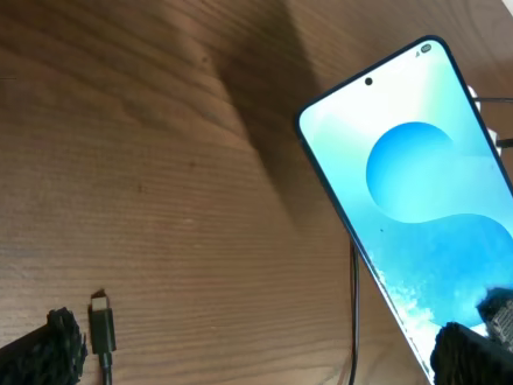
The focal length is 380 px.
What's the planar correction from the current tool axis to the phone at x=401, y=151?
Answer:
It's 6.1 centimeters right and 2.4 centimeters up.
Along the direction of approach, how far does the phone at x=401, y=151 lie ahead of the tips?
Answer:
I'd say 8.6 centimeters.
